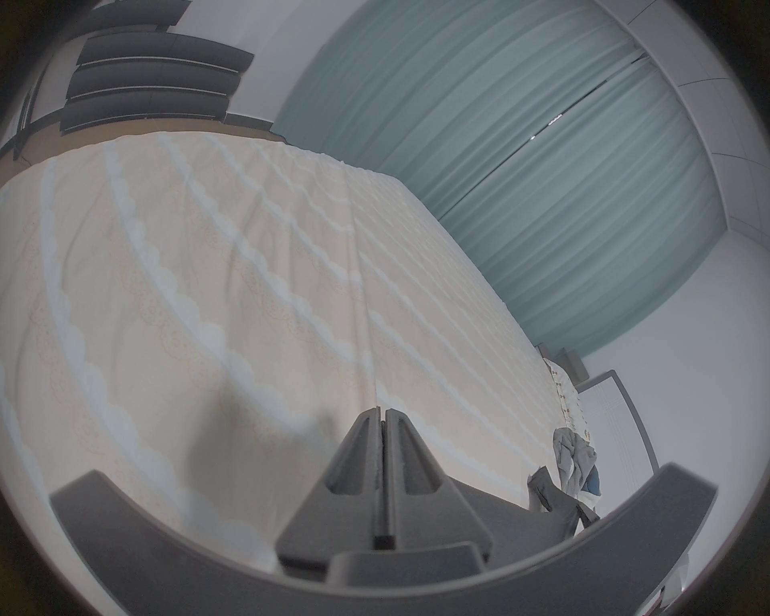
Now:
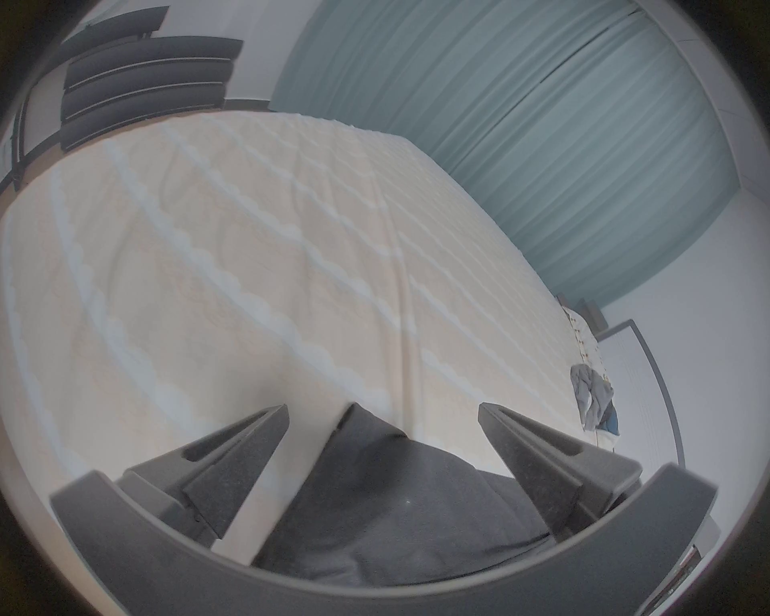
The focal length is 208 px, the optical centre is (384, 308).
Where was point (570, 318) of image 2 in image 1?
[551, 371]
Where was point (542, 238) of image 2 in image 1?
[527, 288]
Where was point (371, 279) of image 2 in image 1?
[321, 406]
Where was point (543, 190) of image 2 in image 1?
[532, 240]
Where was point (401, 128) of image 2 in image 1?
[396, 167]
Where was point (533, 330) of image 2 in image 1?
[518, 404]
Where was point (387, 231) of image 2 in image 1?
[356, 316]
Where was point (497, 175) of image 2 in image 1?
[487, 223]
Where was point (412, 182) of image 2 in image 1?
[399, 233]
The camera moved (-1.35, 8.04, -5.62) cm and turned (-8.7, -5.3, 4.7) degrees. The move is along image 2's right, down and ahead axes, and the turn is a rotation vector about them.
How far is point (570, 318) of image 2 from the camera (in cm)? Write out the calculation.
In image 1: (551, 371)
Lens distortion: too large to triangulate
Depth by eye: about 114.8 cm
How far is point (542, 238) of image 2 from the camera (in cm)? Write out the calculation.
In image 1: (527, 288)
Lens distortion: too large to triangulate
Depth by eye: about 120.7 cm
